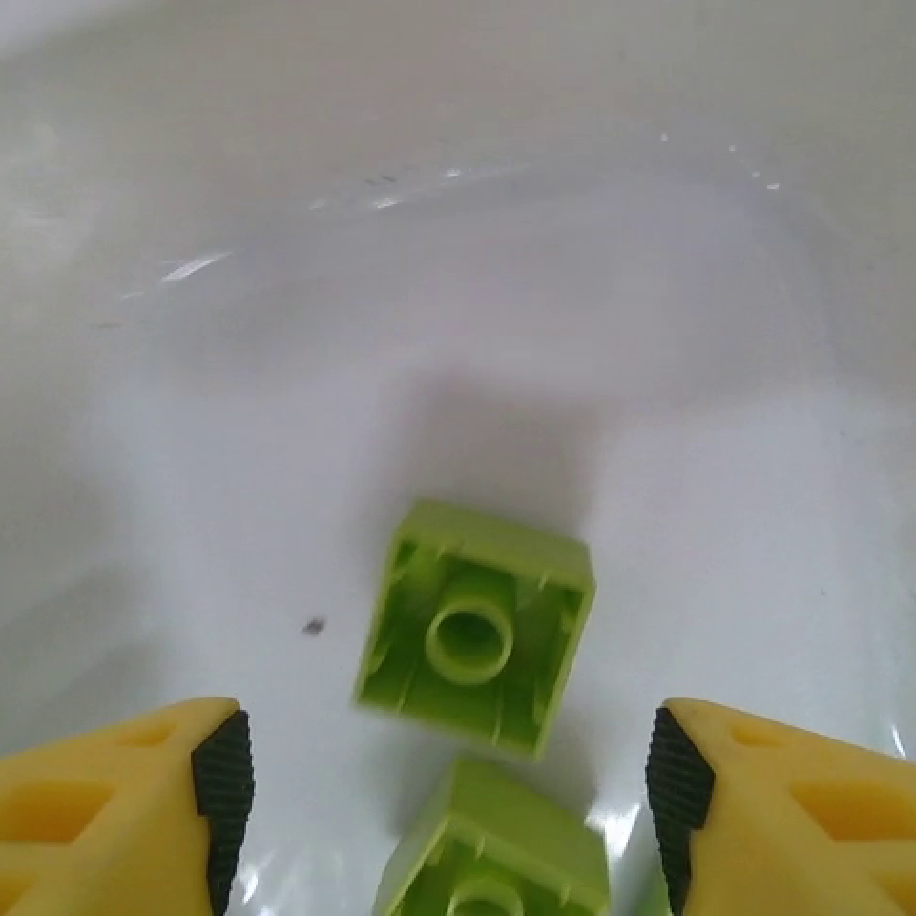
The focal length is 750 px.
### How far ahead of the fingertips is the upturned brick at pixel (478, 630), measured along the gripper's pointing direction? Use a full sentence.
Along where the gripper points, the separation between its tips and the upturned brick at pixel (478, 630) is 27 mm.

